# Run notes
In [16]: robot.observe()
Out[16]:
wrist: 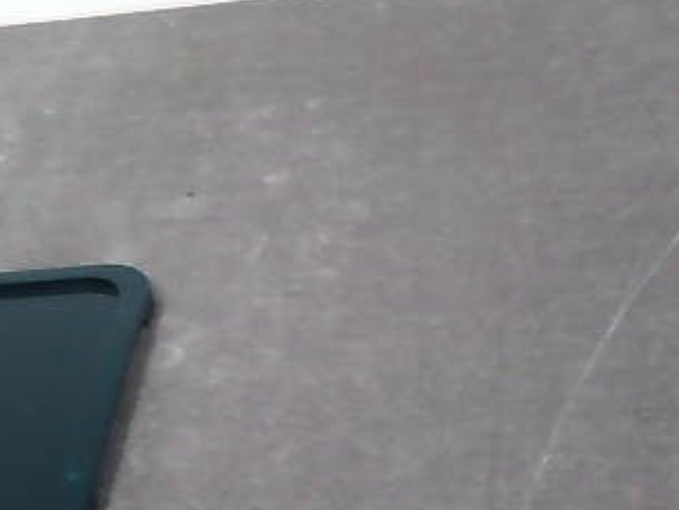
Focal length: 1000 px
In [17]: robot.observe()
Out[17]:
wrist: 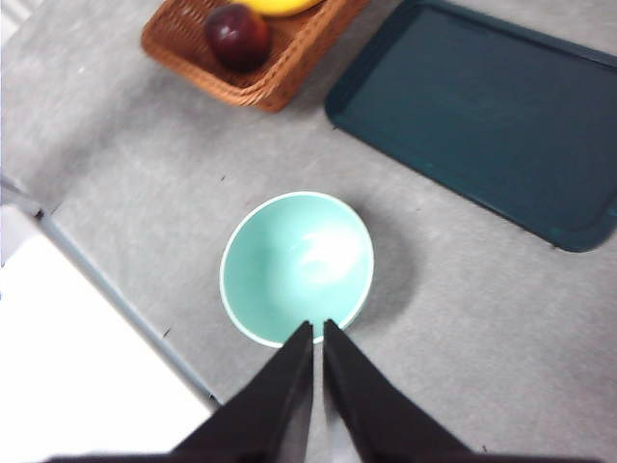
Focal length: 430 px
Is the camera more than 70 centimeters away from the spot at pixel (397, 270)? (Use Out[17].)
No
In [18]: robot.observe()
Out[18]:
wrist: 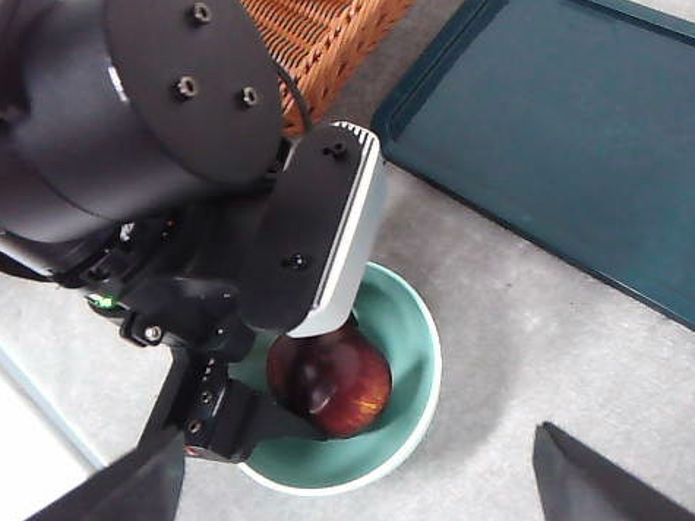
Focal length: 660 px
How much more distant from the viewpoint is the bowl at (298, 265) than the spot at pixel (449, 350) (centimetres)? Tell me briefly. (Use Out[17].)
That's about 5.8 centimeters.
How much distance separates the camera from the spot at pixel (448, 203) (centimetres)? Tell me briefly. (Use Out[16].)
Approximately 43.2 centimeters.
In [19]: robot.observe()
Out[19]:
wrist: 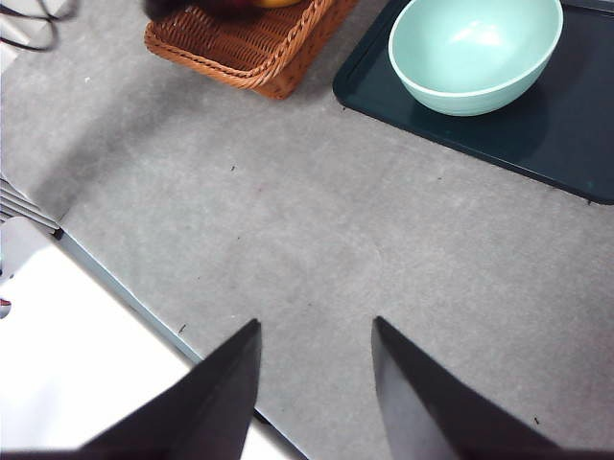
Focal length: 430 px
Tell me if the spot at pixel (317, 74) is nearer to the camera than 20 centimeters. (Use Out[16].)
No
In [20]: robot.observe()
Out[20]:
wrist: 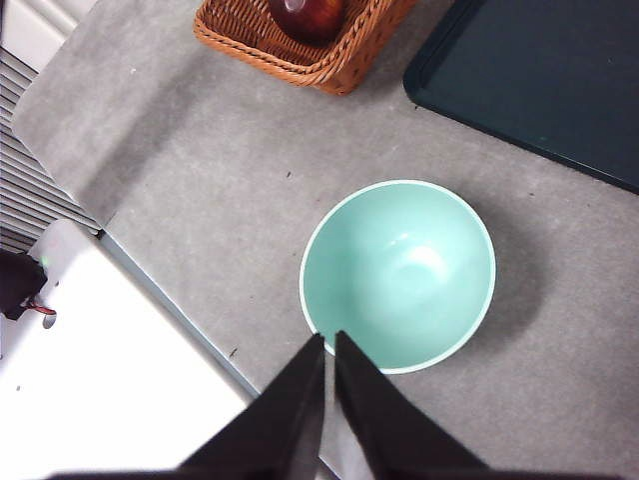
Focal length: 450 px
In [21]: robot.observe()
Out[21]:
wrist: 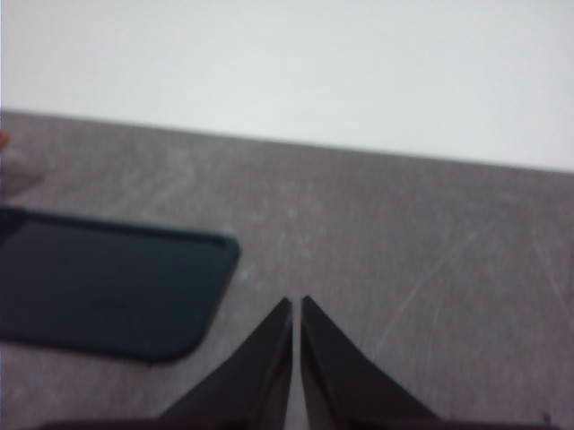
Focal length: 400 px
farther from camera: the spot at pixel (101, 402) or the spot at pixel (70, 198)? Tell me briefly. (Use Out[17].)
That would be the spot at pixel (70, 198).
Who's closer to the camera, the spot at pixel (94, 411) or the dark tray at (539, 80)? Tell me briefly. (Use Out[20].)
The dark tray at (539, 80) is closest.
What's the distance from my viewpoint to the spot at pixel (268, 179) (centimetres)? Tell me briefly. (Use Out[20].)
The depth is 40.8 centimeters.
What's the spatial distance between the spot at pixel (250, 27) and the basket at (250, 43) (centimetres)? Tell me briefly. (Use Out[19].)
I'd say 2.5 centimeters.
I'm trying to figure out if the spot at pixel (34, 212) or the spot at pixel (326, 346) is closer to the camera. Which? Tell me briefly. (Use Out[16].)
Going with the spot at pixel (326, 346).
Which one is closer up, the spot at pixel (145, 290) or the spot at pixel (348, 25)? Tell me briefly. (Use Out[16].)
The spot at pixel (145, 290) is closer.
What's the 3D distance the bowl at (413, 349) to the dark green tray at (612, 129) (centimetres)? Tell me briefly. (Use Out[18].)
My estimate is 17.7 centimeters.
